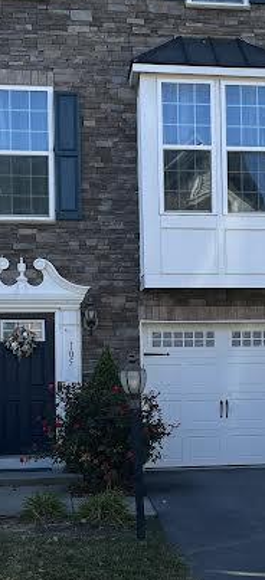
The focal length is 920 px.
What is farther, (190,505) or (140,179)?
(140,179)

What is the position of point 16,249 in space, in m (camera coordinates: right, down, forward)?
(-1.59, -0.55, 12.54)

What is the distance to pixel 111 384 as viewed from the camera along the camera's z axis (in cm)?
1154

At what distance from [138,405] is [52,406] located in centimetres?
389

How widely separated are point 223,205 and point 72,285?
2362mm

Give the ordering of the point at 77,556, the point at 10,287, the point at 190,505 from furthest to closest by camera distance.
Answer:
the point at 10,287 > the point at 190,505 > the point at 77,556

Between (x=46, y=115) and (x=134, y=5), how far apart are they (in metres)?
2.04

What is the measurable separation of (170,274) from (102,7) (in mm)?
3896

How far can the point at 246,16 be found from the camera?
13.3 m

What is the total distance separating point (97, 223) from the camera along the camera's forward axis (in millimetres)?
12783

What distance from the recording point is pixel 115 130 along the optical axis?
507 inches

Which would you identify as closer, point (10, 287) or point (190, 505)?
point (190, 505)

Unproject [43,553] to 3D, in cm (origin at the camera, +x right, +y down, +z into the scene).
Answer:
(-77, 230, 804)

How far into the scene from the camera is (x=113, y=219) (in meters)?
12.8

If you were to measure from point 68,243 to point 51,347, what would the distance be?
4.76 ft

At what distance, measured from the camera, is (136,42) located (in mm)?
12966

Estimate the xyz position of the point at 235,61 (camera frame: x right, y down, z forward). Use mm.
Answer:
(1431, -3183, 12741)

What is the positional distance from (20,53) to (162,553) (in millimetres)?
7481

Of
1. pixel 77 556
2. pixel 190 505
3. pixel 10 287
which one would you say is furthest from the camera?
pixel 10 287

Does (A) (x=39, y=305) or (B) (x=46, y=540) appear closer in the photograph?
(B) (x=46, y=540)

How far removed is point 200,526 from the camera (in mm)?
9326

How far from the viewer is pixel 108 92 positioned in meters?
12.9

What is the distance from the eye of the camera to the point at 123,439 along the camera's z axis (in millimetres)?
10846
